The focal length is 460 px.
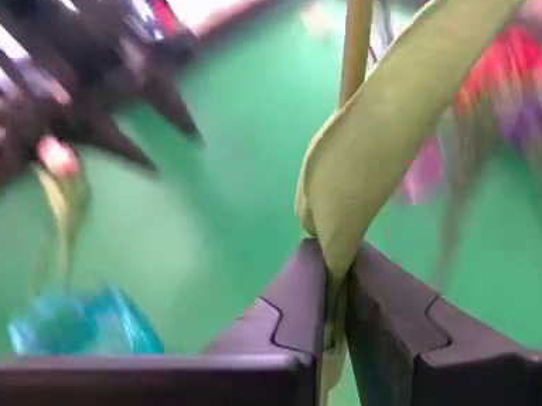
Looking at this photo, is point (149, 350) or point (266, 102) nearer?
point (149, 350)

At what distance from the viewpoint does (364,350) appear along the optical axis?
0.270ft

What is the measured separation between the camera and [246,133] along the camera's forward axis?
0.545 meters

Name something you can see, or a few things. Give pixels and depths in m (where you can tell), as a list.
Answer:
- stem (357,19)
- green leaf (413,103): 0.084 m

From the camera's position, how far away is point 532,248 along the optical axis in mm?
341

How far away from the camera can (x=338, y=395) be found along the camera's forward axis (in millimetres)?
322

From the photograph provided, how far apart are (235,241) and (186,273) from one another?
0.055 meters

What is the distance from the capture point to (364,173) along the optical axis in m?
0.089

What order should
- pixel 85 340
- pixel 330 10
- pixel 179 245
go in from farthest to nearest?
pixel 330 10, pixel 179 245, pixel 85 340

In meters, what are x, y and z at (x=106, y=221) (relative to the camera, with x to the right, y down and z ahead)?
(-0.183, 0.020, 0.526)

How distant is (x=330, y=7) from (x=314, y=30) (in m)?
0.061

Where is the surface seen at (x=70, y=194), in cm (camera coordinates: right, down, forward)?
(-24.5, -1.1, 57.5)

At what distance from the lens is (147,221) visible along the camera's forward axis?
0.503m

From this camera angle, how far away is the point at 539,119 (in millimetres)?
415

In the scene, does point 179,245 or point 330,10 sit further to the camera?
point 330,10

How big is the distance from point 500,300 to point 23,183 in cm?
59.4

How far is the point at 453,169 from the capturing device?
16.26 inches

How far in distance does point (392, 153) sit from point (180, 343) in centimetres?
34.5
